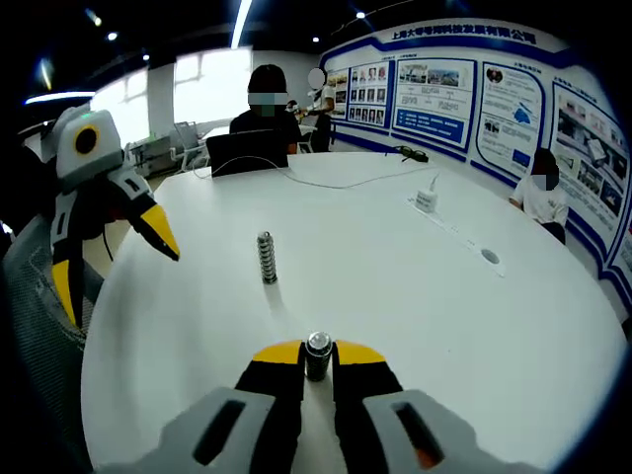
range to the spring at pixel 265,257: 0.19 m
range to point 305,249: 0.26 m
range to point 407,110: 2.02 m
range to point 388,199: 0.41 m
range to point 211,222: 0.31 m
